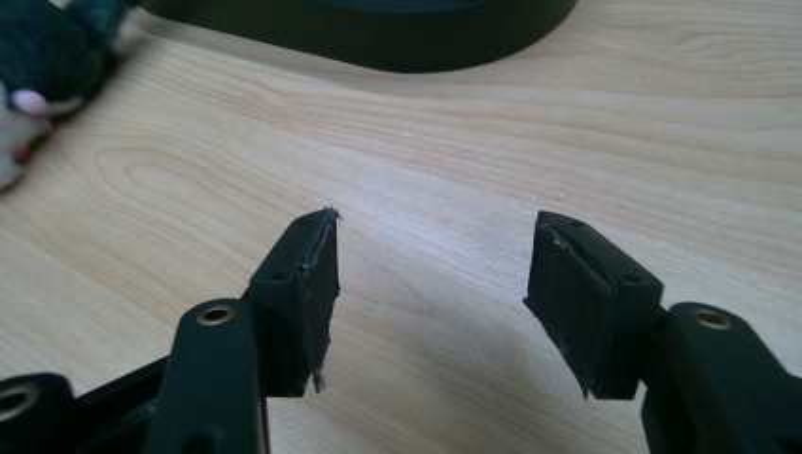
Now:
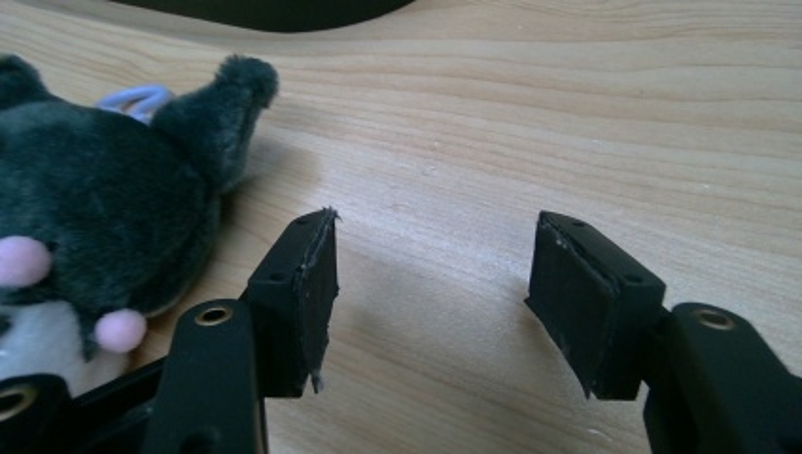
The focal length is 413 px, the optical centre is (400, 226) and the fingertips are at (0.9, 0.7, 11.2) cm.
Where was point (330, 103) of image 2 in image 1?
[451, 146]
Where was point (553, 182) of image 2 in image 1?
[678, 239]
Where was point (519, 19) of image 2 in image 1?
[634, 71]
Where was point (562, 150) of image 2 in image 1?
[690, 208]
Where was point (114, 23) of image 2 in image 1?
[236, 56]
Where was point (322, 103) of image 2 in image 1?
[444, 145]
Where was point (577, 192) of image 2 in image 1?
[702, 249]
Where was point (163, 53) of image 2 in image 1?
[284, 87]
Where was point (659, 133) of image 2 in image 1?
[791, 196]
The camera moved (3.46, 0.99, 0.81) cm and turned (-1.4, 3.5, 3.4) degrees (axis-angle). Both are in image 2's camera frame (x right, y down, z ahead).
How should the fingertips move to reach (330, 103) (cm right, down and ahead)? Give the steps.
Match in image 1: (451, 146)
Lens distortion: small
With the camera's turn undone = (451, 146) rotated by (1.4, -3.5, -3.4) degrees = (421, 134)
Parallax in x = 421 - 330 = 91 px
Pixels from centre = 421 - 400 = 21 px
Depth = (focal length * move right - pixels from centre * move ahead) / parallax = (413 * 3.46 - 21 * 0.81) / 91 = (1428.98 - 17.01) / 91 = 1411.97 / 91 = 15.5 cm
Right of the camera = (x - centre x) * depth / focal length = (330 - 400) * 15.5 / 413 = -2.6 cm
Down from the camera = (y - centre y) * depth / focal length = (103 - 226) * 15.5 / 413 = -4.6 cm
From the fingertips = (right, down, depth) - fingertips = (-2.6, -4.6, 15.5) - (0.9, 0.7, 11.2) = (-3.5, -5.3, 4.3) cm
Between the fingers? no
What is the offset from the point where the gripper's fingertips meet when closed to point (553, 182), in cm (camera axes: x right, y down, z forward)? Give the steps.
Match in image 1: (678, 239)
Lens distortion: small
With the camera's turn undone = (678, 239) rotated by (1.4, -3.5, -3.4) degrees = (643, 213)
Parallax in x = 643 - 553 = 90 px
Pixels from centre = 643 - 400 = 243 px
Depth = (focal length * move right - pixels from centre * move ahead) / parallax = (413 * 3.46 - 243 * 0.81) / 90 = (1428.98 - 196.83) / 90 = 1232.15 / 90 = 13.7 cm
Right of the camera = (x - centre x) * depth / focal length = (553 - 400) * 13.7 / 413 = 5.1 cm
Down from the camera = (y - centre y) * depth / focal length = (182 - 226) * 13.7 / 413 = -1.5 cm
From the fingertips = (right, down, depth) - fingertips = (5.1, -1.5, 13.7) - (0.9, 0.7, 11.2) = (4.2, -2.2, 2.5) cm
Between the fingers? no
